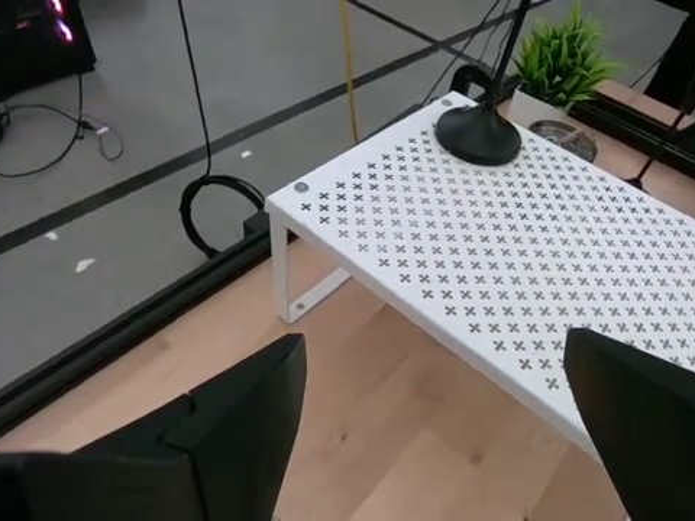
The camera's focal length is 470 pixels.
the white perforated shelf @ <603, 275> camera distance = 28cm
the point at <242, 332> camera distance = 39cm
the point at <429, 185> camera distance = 32cm
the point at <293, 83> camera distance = 230cm
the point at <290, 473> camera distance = 32cm
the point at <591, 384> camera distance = 9cm
